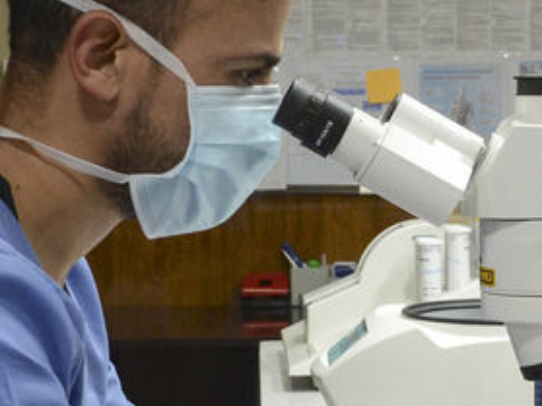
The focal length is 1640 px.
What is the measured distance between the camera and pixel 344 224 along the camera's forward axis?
4297 millimetres

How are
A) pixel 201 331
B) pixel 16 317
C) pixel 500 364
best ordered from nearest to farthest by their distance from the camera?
pixel 16 317 < pixel 500 364 < pixel 201 331

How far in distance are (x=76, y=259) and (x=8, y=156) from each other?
14cm

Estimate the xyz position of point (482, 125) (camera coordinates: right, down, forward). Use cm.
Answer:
(56, -21, 431)

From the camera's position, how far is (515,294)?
149 cm

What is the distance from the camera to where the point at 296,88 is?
1525 millimetres

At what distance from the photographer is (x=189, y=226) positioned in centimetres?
158

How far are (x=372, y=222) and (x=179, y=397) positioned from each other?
0.68 meters

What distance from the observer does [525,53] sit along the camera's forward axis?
13.9 feet

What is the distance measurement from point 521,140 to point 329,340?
169cm

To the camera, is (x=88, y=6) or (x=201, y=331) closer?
(x=88, y=6)

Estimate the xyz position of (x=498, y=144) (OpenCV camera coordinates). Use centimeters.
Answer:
(21, -5, 149)

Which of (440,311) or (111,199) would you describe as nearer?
(111,199)

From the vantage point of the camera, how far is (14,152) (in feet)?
4.57

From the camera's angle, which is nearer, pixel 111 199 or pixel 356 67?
pixel 111 199

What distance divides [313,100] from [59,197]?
0.88 feet

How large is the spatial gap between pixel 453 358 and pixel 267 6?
784 millimetres

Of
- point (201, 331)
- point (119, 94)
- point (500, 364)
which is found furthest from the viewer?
point (201, 331)

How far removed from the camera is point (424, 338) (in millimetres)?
2114

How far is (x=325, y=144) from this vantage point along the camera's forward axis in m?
1.56

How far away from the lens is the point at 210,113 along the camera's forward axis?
1454 mm

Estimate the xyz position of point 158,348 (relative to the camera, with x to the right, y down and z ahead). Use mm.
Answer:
(-267, 348, 3936)

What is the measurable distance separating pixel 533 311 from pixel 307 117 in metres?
0.28
